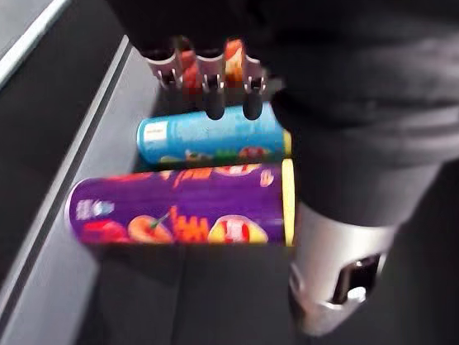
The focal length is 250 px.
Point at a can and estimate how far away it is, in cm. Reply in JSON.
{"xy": [229, 203], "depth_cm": 21.2}
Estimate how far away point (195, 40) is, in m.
0.081
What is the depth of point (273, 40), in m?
0.058
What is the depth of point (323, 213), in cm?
8.0
